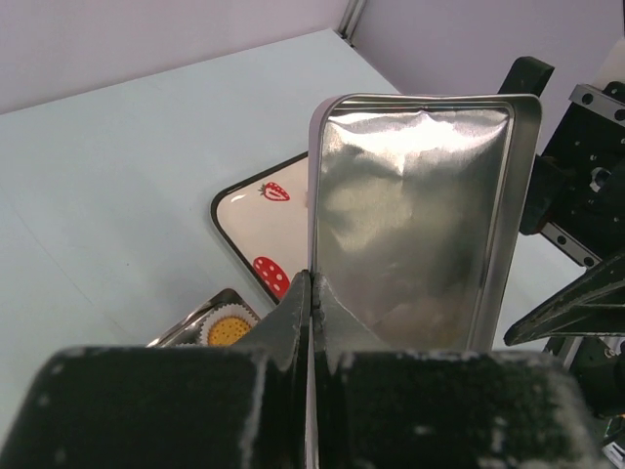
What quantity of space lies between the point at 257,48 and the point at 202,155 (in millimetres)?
291

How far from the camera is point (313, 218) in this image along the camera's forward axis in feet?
0.482

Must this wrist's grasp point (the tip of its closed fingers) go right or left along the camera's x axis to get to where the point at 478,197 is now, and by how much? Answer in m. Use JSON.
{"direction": "right", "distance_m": 0.082}

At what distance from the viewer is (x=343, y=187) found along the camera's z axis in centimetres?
15.3

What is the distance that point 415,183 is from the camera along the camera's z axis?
6.66 inches

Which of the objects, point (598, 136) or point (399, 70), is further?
point (399, 70)

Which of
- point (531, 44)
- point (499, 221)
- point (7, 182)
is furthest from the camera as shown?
point (531, 44)

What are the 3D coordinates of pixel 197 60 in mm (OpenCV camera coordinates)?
(-197, -295, 631)

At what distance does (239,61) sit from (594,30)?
1.879ft

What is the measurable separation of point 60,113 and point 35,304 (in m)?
0.263

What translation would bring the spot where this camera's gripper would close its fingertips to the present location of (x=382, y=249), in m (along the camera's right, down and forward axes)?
(0.032, -0.012, 0.022)

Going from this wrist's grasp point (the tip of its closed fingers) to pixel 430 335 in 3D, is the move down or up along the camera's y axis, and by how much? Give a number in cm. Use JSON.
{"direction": "down", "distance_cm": 3.4}

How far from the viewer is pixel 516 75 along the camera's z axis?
230 millimetres

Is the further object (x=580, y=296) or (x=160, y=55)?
(x=160, y=55)

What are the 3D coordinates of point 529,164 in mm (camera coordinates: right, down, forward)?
(104, -35, 184)

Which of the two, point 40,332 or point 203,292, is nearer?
point 40,332

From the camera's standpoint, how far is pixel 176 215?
1.572ft

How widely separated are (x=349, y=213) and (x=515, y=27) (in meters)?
0.696

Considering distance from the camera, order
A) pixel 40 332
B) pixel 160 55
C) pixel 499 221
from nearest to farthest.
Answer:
pixel 499 221
pixel 40 332
pixel 160 55

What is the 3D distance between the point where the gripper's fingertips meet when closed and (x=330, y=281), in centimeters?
1.5

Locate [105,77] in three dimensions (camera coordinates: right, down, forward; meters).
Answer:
(-0.297, -0.226, 0.534)

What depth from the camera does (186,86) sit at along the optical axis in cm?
59.4

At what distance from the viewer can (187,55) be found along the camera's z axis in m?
0.606

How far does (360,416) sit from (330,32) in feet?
2.952

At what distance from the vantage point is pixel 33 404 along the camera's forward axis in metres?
0.031

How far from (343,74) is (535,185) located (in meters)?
0.584

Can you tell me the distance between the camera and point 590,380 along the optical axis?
0.522 m
